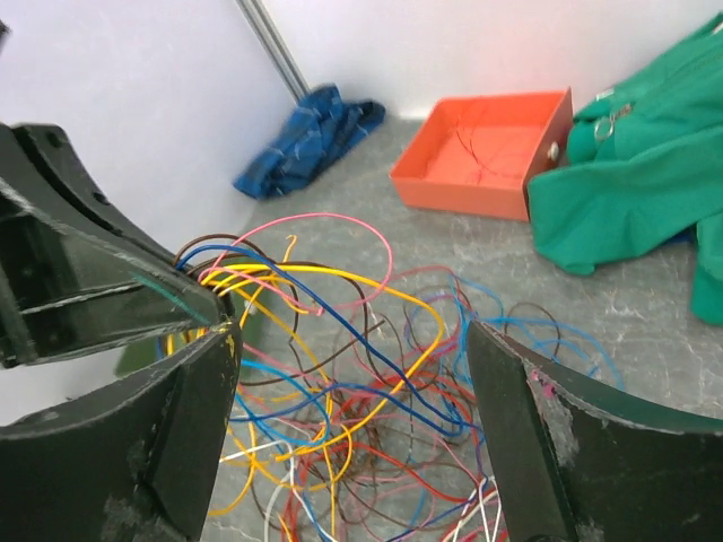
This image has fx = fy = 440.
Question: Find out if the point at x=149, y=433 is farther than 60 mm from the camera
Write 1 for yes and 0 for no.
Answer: 1

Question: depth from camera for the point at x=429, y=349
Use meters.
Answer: roughly 0.485 m

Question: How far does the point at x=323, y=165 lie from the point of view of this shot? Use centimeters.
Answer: roughly 81.2 cm

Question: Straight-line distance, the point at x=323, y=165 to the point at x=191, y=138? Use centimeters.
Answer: roughly 24.4 cm

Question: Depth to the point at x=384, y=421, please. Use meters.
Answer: roughly 0.463 m

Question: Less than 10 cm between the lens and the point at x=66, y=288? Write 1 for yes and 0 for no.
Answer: 0

